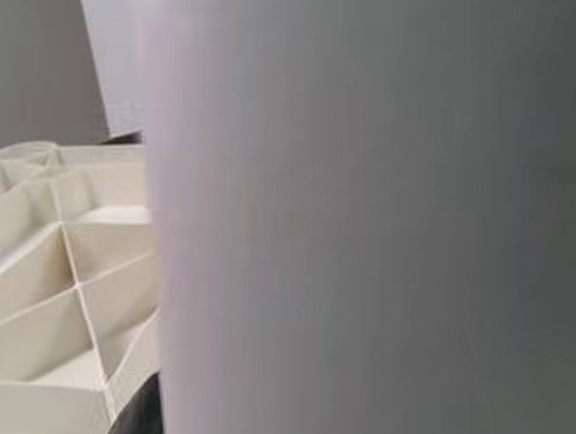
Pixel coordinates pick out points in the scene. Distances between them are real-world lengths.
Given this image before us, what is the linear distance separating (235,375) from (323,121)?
0.02 meters

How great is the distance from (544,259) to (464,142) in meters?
0.01

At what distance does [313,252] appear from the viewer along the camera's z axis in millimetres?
52

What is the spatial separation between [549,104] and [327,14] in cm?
1.6

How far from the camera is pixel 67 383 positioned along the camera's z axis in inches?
13.44

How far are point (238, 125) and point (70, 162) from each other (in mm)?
525

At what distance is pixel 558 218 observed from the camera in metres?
0.05

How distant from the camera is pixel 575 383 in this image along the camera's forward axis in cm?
5.0

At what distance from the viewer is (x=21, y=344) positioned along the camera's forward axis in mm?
347

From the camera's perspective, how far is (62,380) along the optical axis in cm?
34.4

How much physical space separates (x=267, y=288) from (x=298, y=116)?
13 millimetres

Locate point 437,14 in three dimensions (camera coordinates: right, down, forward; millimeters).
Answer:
(10, -13, 46)

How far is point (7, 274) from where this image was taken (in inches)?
15.82

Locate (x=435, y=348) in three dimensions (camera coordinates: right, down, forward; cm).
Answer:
(1.1, 1.0, 5.0)

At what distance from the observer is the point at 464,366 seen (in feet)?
0.17

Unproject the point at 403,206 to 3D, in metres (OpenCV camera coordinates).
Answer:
(0.008, -0.001, 0.049)

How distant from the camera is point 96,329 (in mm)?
366

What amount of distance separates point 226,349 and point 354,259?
0.01 meters
